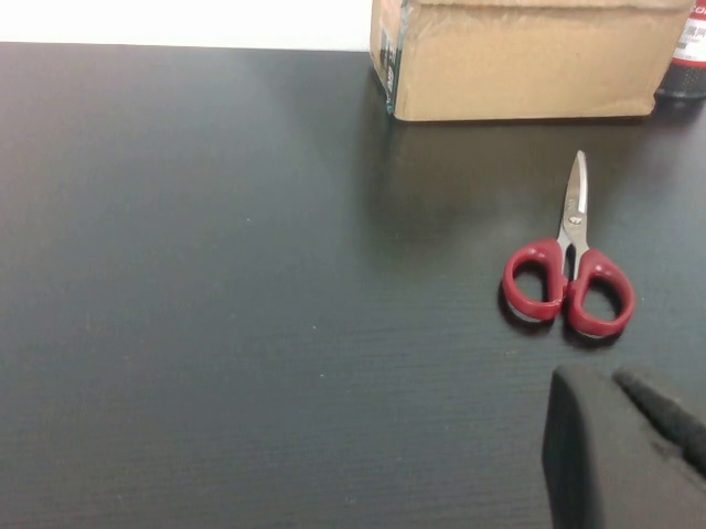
Comparing the spot at pixel (136, 246) and the spot at pixel (274, 112), the smaller distance from the camera belongs to the spot at pixel (136, 246).
Comparing the spot at pixel (570, 87) and the spot at pixel (418, 385), the smaller distance from the camera belongs to the spot at pixel (418, 385).
Comparing the spot at pixel (36, 272) and the spot at pixel (18, 364), the smaller distance from the camera belongs to the spot at pixel (18, 364).
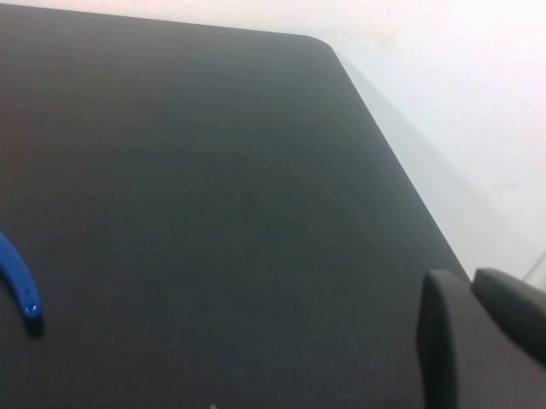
Comparing the spot at pixel (92, 78) and the spot at pixel (290, 234), the smaller distance from the camera belongs to the spot at pixel (290, 234).
Comparing the spot at pixel (321, 183) and the spot at pixel (208, 91), the smaller distance from the camera belongs to the spot at pixel (321, 183).
Comparing the spot at pixel (476, 103) and the spot at pixel (136, 175), the smaller distance from the camera belongs to the spot at pixel (136, 175).
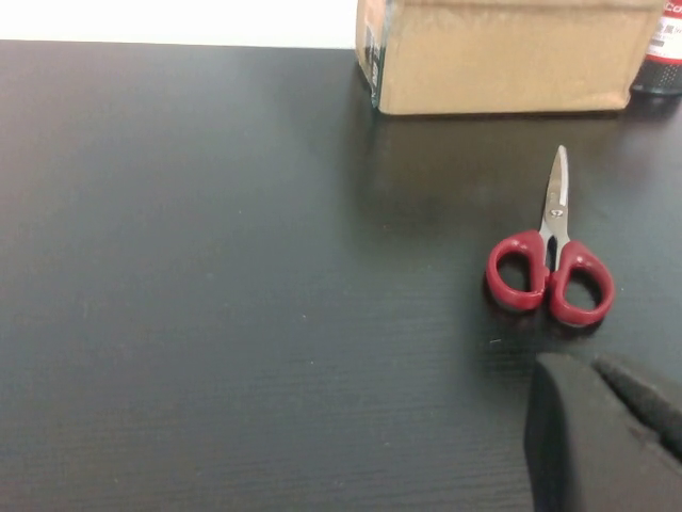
Comparing the spot at pixel (139, 48) and the spot at pixel (57, 438), the smaller distance from the camera belongs to the spot at pixel (57, 438).
Comparing the spot at pixel (407, 81) and the spot at pixel (157, 255), the smaller distance from the camera belongs to the spot at pixel (157, 255).
Comparing the spot at pixel (301, 213) and the spot at pixel (484, 416), the smaller distance from the camera belongs to the spot at pixel (484, 416).
